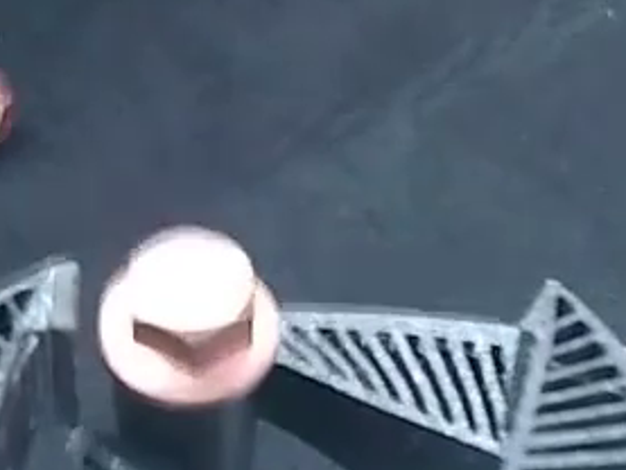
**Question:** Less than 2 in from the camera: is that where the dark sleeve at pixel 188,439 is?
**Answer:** No

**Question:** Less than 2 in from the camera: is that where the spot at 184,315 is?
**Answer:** No

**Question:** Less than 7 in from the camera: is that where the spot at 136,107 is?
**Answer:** No

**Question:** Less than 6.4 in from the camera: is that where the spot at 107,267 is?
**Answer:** No

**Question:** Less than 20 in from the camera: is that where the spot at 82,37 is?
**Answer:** Yes

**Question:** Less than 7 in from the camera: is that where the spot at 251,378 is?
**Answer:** Yes

